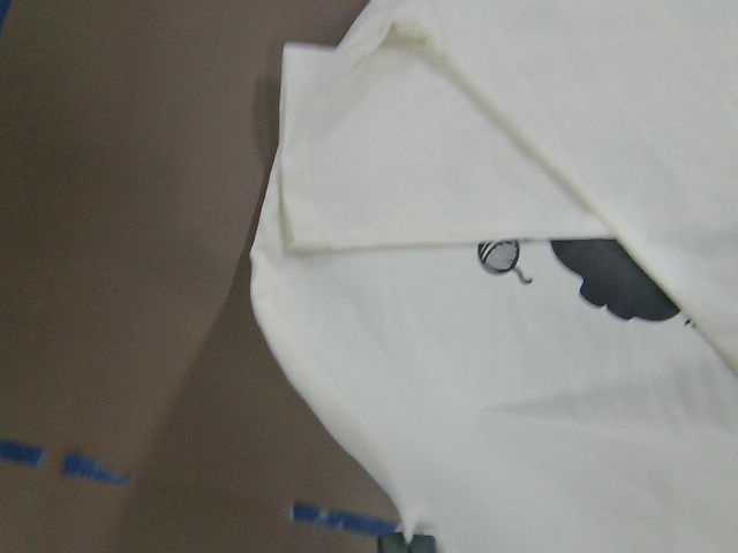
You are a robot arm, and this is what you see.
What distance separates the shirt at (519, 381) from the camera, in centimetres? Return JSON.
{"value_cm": 33.7}

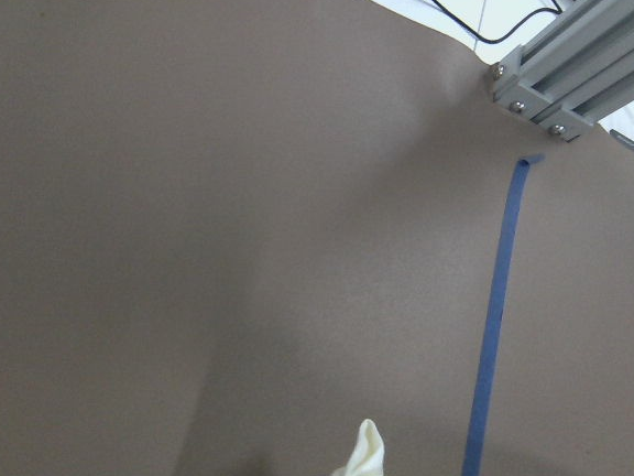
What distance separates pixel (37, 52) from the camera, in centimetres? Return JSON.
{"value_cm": 23.6}

